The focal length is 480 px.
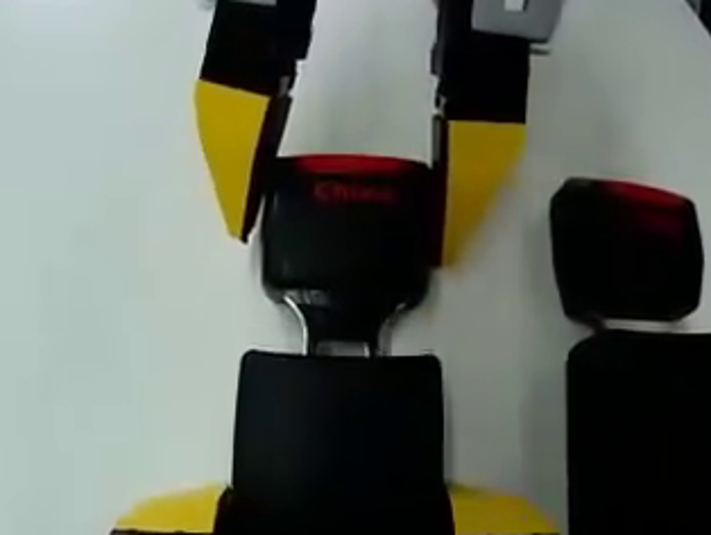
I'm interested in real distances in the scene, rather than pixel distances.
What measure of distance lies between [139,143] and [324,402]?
0.441 ft

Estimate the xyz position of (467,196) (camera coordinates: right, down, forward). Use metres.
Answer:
(0.031, -0.020, 0.129)

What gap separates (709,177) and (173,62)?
25.8cm

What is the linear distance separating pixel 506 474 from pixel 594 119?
154 millimetres

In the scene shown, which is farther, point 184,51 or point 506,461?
point 184,51

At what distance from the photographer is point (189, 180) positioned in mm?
167

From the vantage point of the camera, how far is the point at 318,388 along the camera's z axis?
10.3cm

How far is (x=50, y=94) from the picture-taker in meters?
0.19

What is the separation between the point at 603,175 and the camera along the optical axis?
175 mm

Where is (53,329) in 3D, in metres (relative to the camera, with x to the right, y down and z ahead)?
(-0.103, 0.022, 0.140)

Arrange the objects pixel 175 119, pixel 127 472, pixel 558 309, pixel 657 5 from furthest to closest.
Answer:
1. pixel 657 5
2. pixel 175 119
3. pixel 558 309
4. pixel 127 472

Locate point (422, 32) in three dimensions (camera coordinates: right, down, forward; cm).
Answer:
(3.3, -11.1, 20.8)

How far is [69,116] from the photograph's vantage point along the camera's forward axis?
0.598 feet

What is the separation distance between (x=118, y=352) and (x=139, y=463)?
0.04 meters

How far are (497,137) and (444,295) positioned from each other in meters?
0.05

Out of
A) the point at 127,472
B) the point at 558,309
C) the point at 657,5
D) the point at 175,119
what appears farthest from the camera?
the point at 657,5

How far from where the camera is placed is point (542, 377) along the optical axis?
0.14 m

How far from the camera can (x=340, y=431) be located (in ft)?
0.33

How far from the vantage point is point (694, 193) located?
17.4 centimetres

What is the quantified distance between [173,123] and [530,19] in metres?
0.14

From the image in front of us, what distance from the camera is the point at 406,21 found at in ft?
0.70

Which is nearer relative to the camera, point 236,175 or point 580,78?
point 236,175

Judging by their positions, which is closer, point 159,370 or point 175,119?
point 159,370
